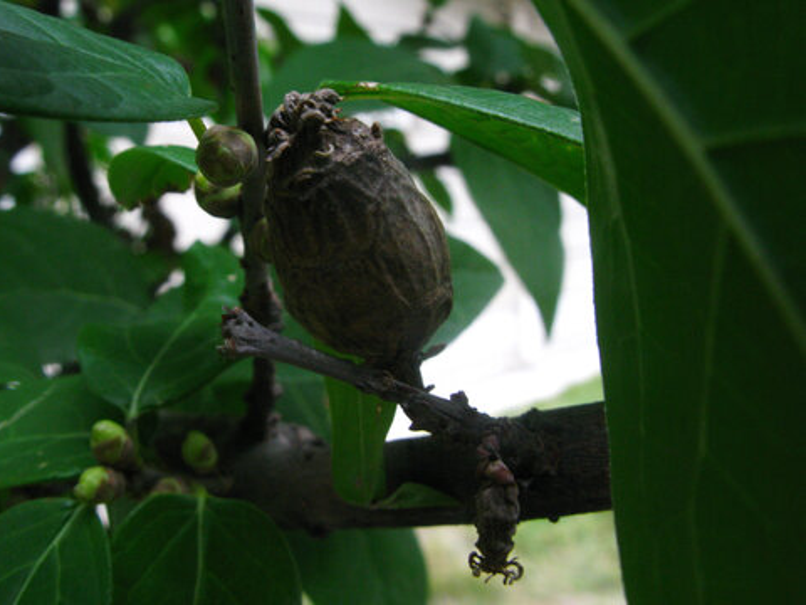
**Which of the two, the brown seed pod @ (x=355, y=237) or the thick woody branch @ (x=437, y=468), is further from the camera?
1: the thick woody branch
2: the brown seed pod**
1

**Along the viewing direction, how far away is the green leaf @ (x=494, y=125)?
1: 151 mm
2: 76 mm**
1

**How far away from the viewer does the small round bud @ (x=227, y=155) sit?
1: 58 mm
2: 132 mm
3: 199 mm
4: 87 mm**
2

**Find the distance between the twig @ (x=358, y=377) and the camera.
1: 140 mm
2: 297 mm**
1

